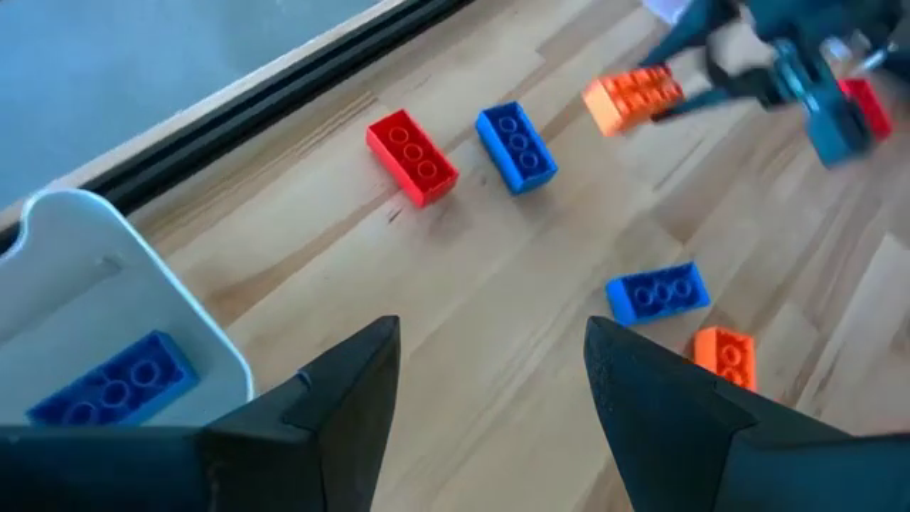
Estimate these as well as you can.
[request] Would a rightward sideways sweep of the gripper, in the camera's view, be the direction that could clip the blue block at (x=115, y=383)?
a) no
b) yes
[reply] a)
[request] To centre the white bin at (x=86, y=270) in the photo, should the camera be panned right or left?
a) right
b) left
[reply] b)
